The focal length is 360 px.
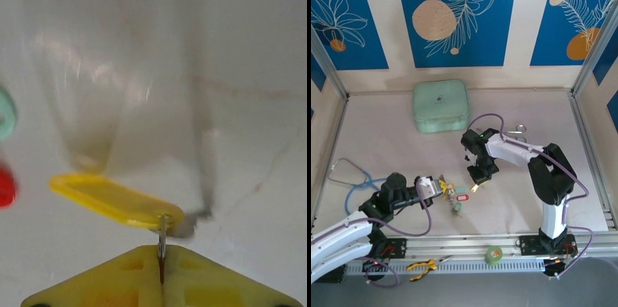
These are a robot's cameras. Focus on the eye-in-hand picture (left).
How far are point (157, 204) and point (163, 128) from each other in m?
0.03

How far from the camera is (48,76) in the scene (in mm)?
108

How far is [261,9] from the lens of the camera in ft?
0.29

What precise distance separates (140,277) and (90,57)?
0.201 ft

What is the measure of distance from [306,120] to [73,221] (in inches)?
3.67

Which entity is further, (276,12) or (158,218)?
(158,218)

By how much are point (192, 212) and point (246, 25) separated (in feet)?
0.22

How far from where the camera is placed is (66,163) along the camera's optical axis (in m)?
0.13

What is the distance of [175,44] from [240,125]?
32mm

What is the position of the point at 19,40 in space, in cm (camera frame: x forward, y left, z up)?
(10.2, 3.9, 3.2)

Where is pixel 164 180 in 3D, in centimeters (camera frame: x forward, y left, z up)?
(12.6, -0.4, -0.9)

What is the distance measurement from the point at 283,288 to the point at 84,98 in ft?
0.36

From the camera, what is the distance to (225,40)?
9.4cm

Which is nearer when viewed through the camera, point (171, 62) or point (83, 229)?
point (171, 62)

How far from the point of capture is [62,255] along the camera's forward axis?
159 millimetres

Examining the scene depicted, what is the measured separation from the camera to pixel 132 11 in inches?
3.67

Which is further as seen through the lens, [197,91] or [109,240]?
[109,240]

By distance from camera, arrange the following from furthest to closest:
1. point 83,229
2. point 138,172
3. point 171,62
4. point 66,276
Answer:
1. point 66,276
2. point 83,229
3. point 138,172
4. point 171,62

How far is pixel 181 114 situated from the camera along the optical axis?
109 millimetres

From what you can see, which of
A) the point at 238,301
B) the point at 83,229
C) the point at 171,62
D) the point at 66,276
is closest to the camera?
the point at 238,301

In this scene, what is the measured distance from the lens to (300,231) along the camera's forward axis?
130 mm

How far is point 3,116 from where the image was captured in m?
0.12

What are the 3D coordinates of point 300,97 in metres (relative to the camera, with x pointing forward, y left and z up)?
(0.100, -0.041, 0.016)
